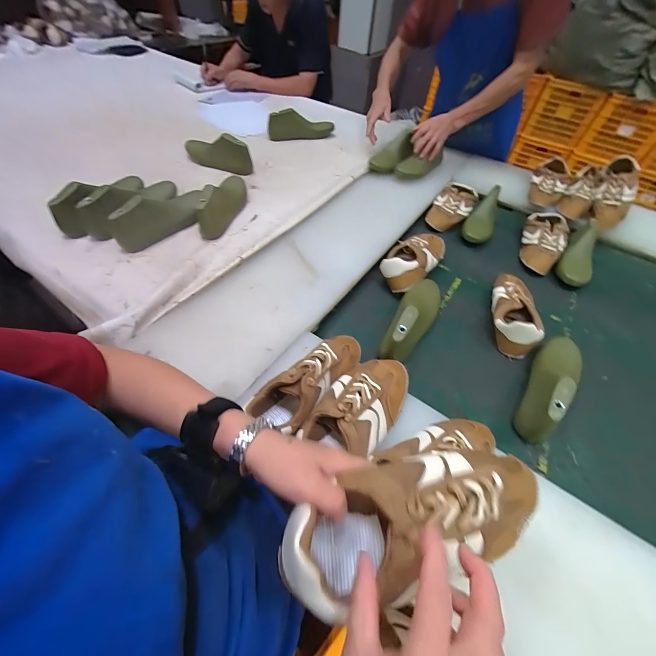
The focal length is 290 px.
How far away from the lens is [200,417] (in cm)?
26.9

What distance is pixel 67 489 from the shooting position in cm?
17.8

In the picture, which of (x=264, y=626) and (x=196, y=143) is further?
(x=196, y=143)

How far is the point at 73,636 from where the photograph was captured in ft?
0.472

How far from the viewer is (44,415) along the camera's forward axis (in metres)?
0.190

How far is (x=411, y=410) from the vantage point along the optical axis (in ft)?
1.638

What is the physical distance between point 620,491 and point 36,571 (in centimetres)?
73.2

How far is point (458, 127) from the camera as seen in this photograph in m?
0.965

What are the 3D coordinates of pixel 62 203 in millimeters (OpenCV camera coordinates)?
(-587, -276, 647)

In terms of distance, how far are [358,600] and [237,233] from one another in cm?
74.2

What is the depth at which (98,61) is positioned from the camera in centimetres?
146.3

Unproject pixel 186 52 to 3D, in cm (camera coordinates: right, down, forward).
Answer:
(-80.1, -156.0, 165.7)

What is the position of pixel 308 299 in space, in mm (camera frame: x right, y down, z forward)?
(-43, -62, 644)

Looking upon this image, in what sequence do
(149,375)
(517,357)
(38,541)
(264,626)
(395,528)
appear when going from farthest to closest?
(517,357) > (264,626) > (149,375) > (395,528) > (38,541)

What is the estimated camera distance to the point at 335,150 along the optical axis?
1083mm

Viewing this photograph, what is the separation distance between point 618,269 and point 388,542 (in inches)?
41.16

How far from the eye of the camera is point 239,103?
45.90 inches

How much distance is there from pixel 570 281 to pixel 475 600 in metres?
0.858

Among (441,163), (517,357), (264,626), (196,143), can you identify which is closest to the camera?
(264,626)

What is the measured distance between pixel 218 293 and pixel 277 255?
6.70 inches

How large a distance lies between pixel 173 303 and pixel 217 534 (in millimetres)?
428

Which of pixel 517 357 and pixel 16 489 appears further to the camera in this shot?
pixel 517 357

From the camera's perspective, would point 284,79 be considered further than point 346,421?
Yes
